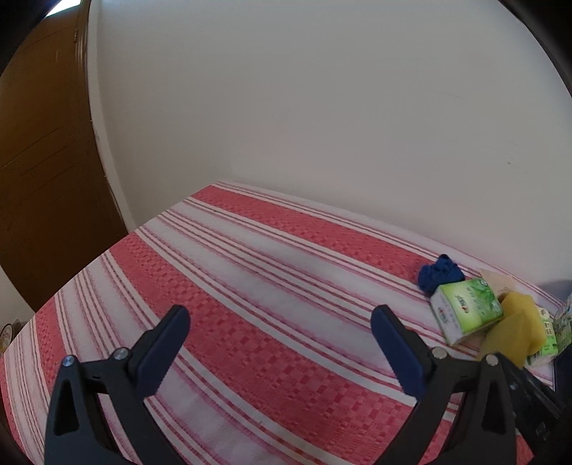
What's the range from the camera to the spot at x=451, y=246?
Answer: 24.8 cm
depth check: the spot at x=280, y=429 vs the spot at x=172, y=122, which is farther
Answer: the spot at x=172, y=122
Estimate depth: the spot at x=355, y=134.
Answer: 25.4 cm
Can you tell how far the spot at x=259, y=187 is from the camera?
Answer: 39.5 cm
